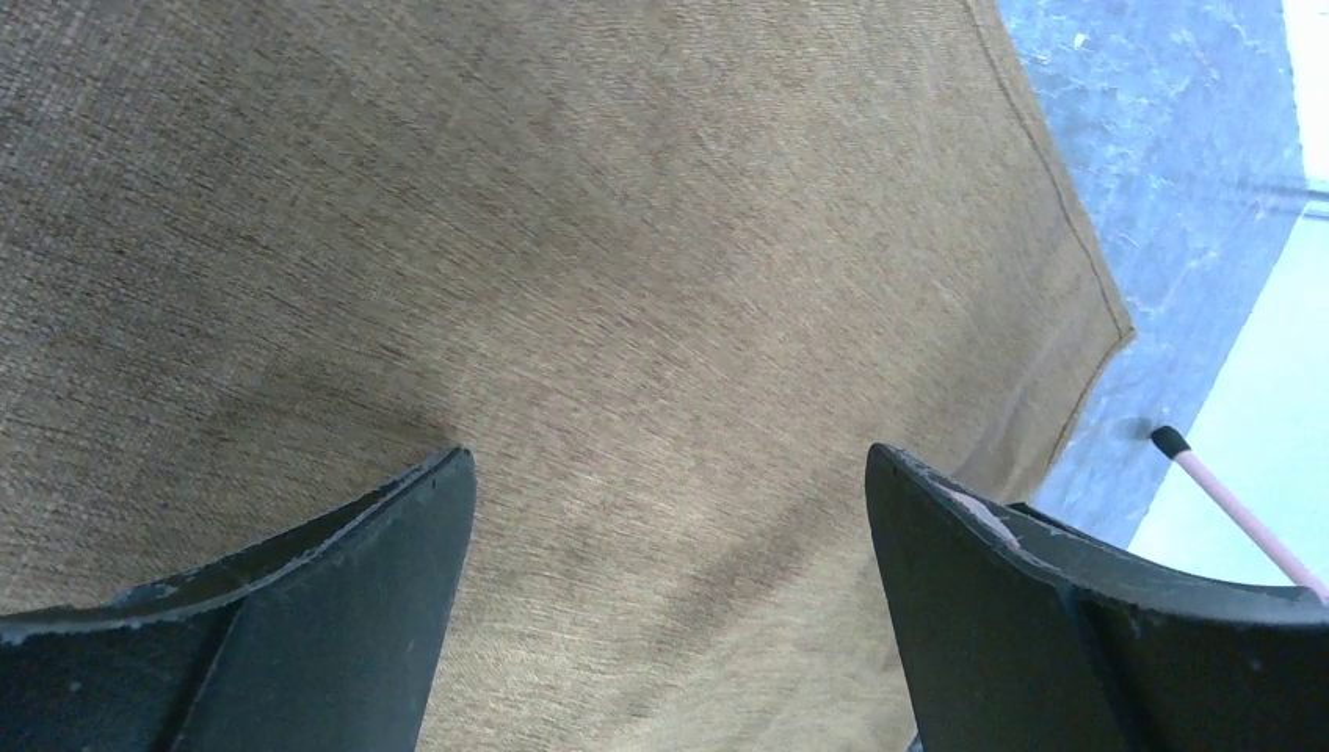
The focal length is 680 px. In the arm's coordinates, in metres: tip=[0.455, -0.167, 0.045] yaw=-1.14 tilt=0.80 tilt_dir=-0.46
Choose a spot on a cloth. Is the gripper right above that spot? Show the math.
Cloth: at (657, 246)
Where the gripper would land: (588, 413)
Offset right in the image ≈ 0.021 m
Offset up in the image ≈ 0.040 m
Image right, in the arm's axes = (cos(yaw), sin(yaw)) = (cos(-1.14), sin(-1.14)) = (0.418, -0.909)
Image up, in the arm's axes = (-sin(yaw), cos(yaw)) = (0.909, 0.418)
Move = offset right × image right + offset up × image up = 0.021 × (0.418, -0.909) + 0.040 × (0.909, 0.418) = (0.045, -0.002) m
New position = tip + move = (0.455, -0.167) + (0.045, -0.002) = (0.500, -0.169) m
Length of the move = √(0.045² + (-0.002)²) = 0.045 m
Lined up (within 0.02 m)? 0.045 ≥ 0.02, so no
